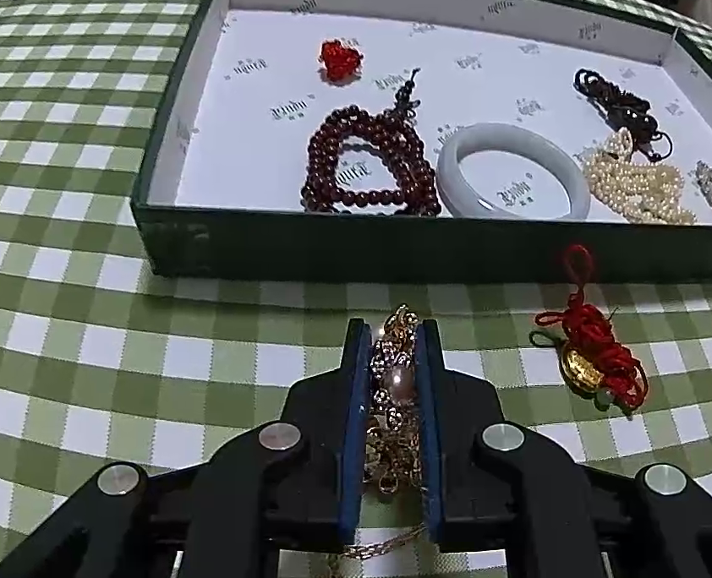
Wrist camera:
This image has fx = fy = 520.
(1) Pick the farther one: the dark green tray @ (478, 254) or the small red charm @ (340, 57).
Solution: The small red charm.
(2) Pick the farther one: the pearl pendant @ (393, 389) or the gold ingot @ (596, 359).
Solution: The gold ingot.
(3) Pick the farther one: pixel (207, 89) or pixel (645, 240).
Solution: Pixel (207, 89).
(4) Pick the farther one: pixel (505, 499) or pixel (84, 204).
Solution: Pixel (84, 204).
(5) Pick the farther one: pixel (128, 274) or pixel (238, 193).
Solution: Pixel (238, 193).
(6) What's the depth to pixel (17, 188)?
Solution: 18.3 cm.
